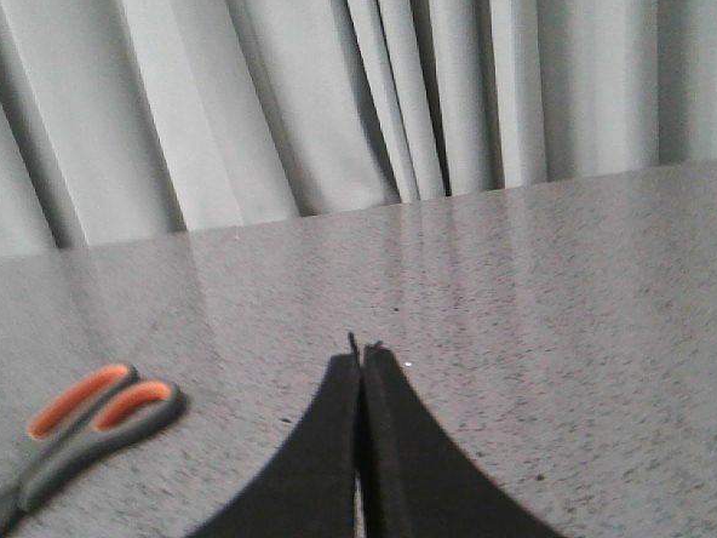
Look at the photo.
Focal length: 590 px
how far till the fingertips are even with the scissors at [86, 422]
164 mm forward.
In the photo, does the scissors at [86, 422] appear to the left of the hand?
Yes.
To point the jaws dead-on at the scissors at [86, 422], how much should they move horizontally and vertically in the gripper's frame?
145 mm left, 132 mm down.
